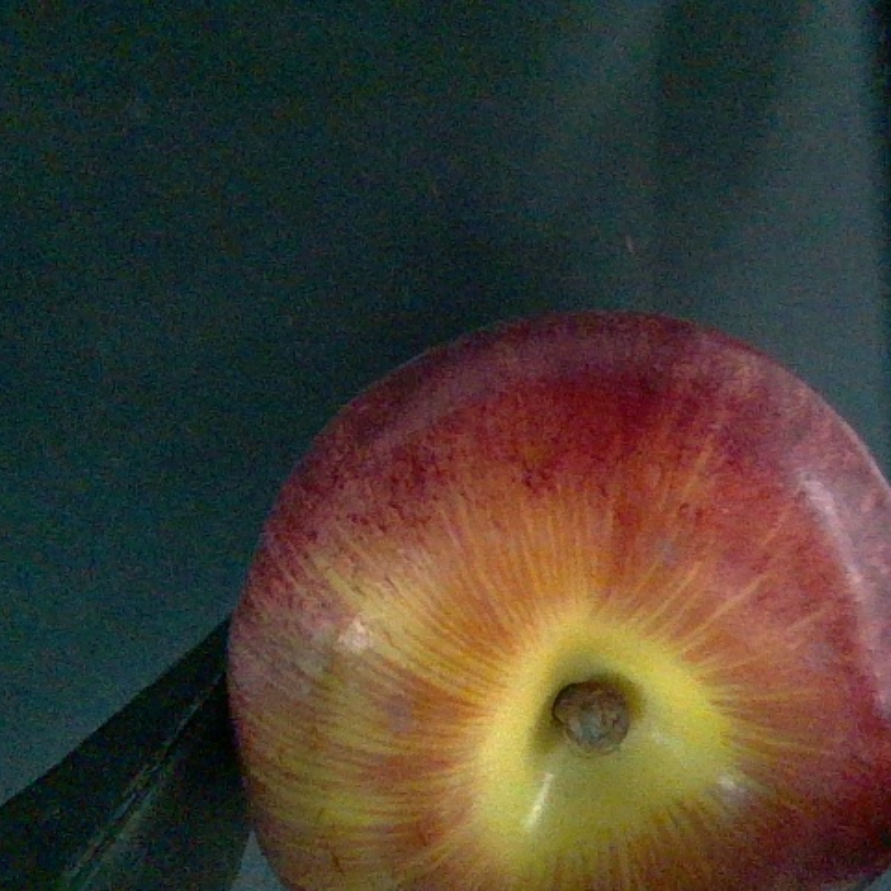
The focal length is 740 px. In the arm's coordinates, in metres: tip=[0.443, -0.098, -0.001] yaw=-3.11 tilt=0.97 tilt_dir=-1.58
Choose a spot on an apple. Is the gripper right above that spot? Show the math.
Apple: at (589, 615)
Where the gripper would land: (559, 620)
Error right in the picture ≈ -0.002 m
Error up in the picture ≈ -0.008 m
Picture right, in the arm's axes = (cos(yaw), sin(yaw)) = (cos(-3.11), sin(-3.11)) = (-1.000, -0.032)
Picture up, in the arm's axes = (-sin(yaw), cos(yaw)) = (0.032, -1.000)
Move = error right * picture right + error up * picture up = -0.002 * (-1.000, -0.032) + (-0.008) * (0.032, -1.000) = (0.002, 0.008) m
New position = tip + move = (0.443, -0.098) + (0.002, 0.008) = (0.445, -0.090) m
Length of the move = sqrt(0.002^2 + 0.008^2) = 0.008 m
Lined up (within 0.02 m)? 0.008 < 0.02, so yes
